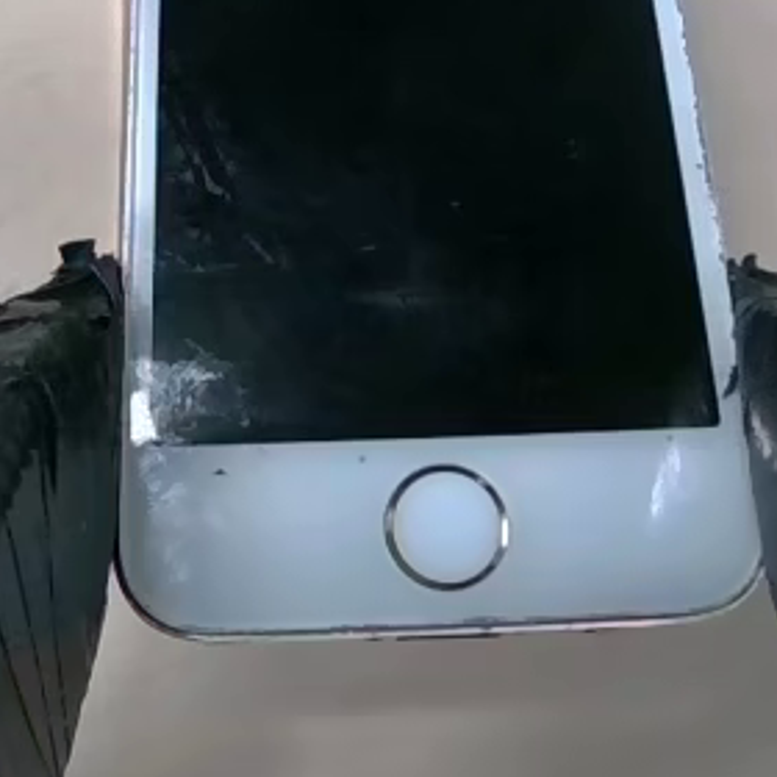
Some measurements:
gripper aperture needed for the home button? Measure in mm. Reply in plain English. In reality, the home button is 10 millimetres wide.
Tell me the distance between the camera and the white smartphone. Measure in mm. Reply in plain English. From where the picture was taken, the white smartphone is about 99 millimetres away.
